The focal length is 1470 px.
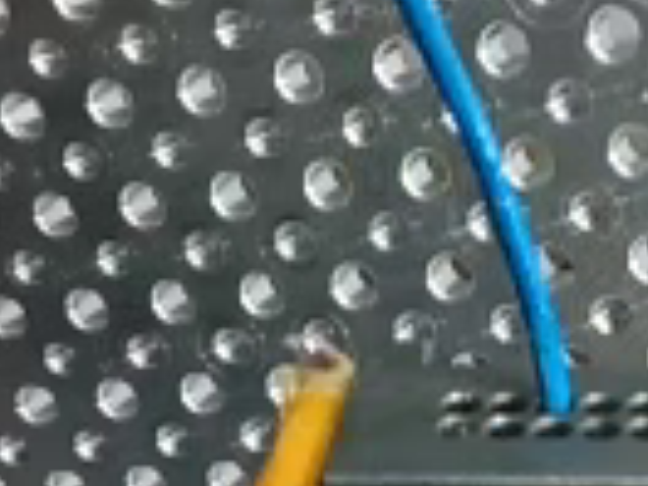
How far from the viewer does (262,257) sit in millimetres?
294

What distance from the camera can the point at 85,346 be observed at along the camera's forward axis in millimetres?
320

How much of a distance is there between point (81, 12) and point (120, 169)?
3.0cm

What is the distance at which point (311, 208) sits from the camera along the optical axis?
285 mm

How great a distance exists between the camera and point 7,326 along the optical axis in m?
0.330

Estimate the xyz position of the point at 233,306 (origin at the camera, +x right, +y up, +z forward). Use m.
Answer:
(-0.018, -0.013, 0.301)

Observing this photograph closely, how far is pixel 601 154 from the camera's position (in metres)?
0.254

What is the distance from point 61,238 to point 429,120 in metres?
0.086

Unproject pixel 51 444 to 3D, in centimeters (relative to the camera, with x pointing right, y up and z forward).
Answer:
(-5.8, -4.4, 33.4)

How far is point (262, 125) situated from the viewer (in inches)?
11.27

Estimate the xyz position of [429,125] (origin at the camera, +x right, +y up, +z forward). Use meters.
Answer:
(0.019, 0.021, 0.269)

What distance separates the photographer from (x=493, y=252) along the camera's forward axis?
27.2 centimetres

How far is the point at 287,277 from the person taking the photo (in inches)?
11.53

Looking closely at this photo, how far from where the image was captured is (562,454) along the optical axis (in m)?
0.111
